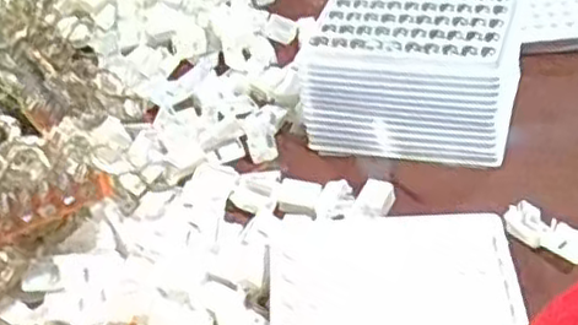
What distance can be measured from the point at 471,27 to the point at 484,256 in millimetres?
147

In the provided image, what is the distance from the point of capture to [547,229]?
1.484ft

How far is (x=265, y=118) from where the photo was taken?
1.905ft

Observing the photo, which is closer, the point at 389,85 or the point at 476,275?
the point at 476,275

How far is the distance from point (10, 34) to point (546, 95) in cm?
34.6

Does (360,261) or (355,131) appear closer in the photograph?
(360,261)

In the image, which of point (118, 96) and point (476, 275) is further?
point (118, 96)

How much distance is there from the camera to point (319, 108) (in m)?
0.531

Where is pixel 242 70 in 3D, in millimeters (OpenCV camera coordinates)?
(-34, -69, 626)

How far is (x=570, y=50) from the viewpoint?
59.0 centimetres

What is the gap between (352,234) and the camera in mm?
460

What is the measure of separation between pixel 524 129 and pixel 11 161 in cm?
30.3

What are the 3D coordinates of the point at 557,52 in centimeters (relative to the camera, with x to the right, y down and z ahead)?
(19.9, -8.2, 59.1)

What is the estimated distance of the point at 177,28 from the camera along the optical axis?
2.157ft

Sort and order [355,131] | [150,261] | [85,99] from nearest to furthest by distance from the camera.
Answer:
1. [150,261]
2. [355,131]
3. [85,99]

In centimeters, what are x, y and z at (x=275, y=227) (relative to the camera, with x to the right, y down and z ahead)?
(-0.7, 3.8, 48.8)

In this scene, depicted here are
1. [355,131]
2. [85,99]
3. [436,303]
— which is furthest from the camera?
[85,99]

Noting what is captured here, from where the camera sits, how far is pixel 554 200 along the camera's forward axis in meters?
0.480

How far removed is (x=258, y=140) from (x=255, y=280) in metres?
0.131

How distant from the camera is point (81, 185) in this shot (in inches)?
16.16

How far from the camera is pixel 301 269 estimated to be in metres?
0.445

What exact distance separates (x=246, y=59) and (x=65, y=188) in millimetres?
251

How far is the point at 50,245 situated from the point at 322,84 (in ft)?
0.606
